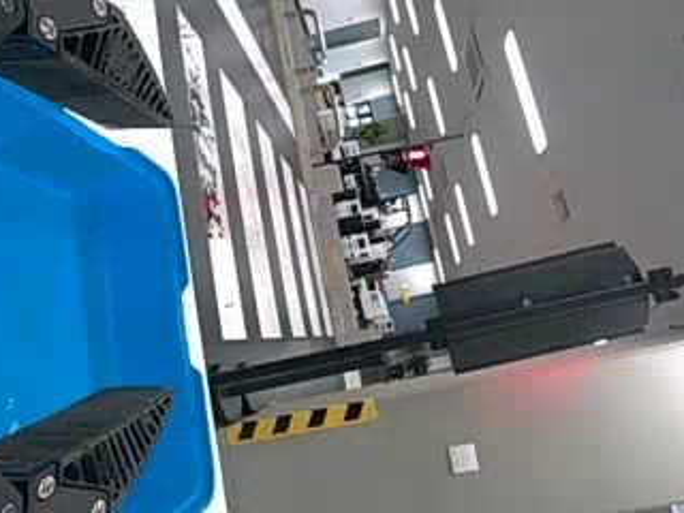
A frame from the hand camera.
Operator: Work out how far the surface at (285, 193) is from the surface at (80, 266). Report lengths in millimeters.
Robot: 4962 mm
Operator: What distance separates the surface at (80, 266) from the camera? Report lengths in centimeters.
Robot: 42.1 cm
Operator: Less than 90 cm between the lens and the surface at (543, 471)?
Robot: No
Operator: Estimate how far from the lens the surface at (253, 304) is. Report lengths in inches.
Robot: 130.5 in
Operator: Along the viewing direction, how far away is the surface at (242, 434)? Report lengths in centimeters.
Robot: 241.2 cm
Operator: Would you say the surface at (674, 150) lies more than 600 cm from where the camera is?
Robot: No
